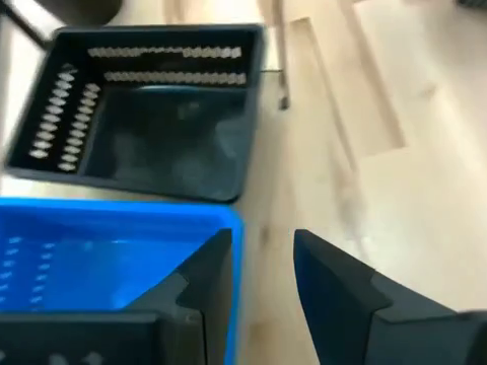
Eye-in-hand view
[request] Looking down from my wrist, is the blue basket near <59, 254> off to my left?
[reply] yes
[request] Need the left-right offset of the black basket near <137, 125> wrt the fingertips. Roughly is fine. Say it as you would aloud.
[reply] left: nine centimetres
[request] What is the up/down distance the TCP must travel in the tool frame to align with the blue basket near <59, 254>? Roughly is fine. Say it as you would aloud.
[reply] down: eight centimetres
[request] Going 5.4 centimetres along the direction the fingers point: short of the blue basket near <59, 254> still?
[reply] yes
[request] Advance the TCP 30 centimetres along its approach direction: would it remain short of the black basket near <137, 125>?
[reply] no
